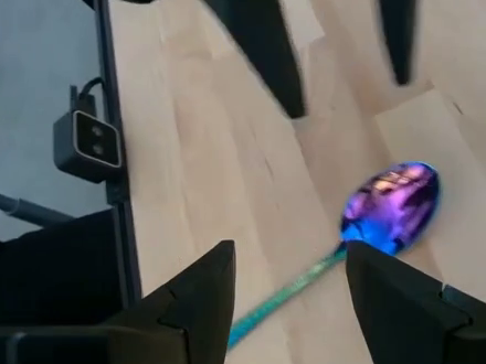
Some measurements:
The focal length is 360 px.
Query: If a laser dot intended for the teal handle at column 246, row 323 fell on the iridescent spoon at column 391, row 205, would the dot be off to the left or right of where it should be?
(A) left
(B) right
Result: (B)
Query: If the arm adds an item to the left end of the row formed by the teal handle at column 246, row 323 and the iridescent spoon at column 391, row 205, which one does it go next to, the iridescent spoon at column 391, row 205 or the teal handle at column 246, row 323?
(A) the iridescent spoon
(B) the teal handle
Result: (B)
